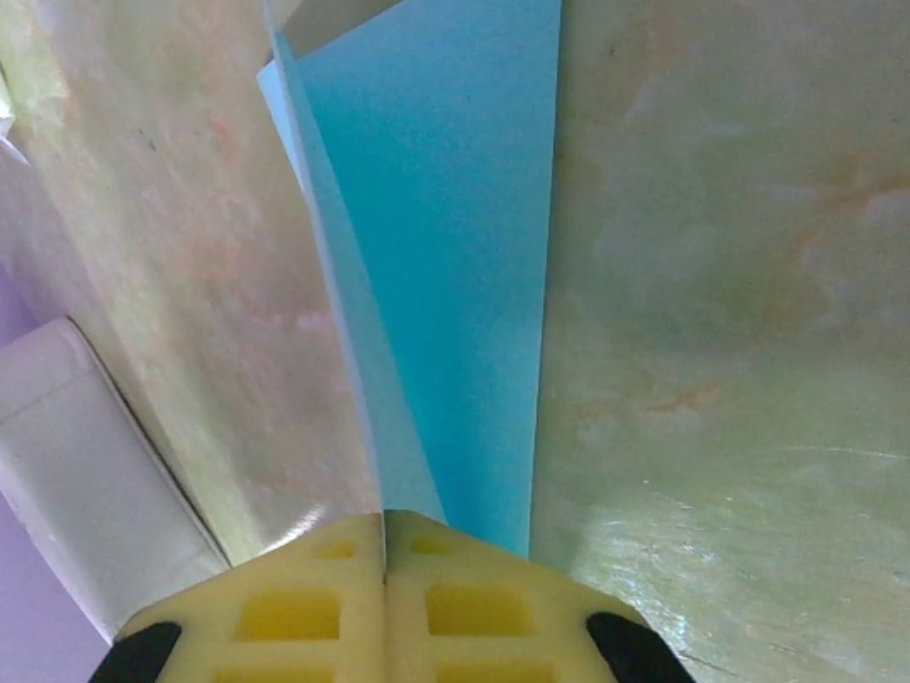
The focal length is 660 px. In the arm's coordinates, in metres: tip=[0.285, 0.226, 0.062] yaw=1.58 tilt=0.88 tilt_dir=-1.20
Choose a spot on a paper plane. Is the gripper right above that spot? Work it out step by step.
Paper plane: at (452, 252)
Going straight down, the gripper lands at: (589, 365)
Offset right in the picture ≈ -0.027 m
Offset up in the picture ≈ 0.014 m
Picture right, in the arm's axes = (cos(yaw), sin(yaw)) = (cos(1.58), sin(1.58)) = (-0.009, 1.000)
Picture up, in the arm's axes = (-sin(yaw), cos(yaw)) = (-1.000, -0.009)
Move = offset right · picture right + offset up · picture up = -0.027 · (-0.009, 1.000) + 0.014 · (-1.000, -0.009) = (-0.014, -0.027) m
Goal = tip + move = (0.285, 0.226) + (-0.014, -0.027) = (0.271, 0.199) m
Length of the move = √((-0.014)² + (-0.027)²) = 0.030 m
Lined up (within 0.02 m)? 0.030 ≥ 0.02, so no
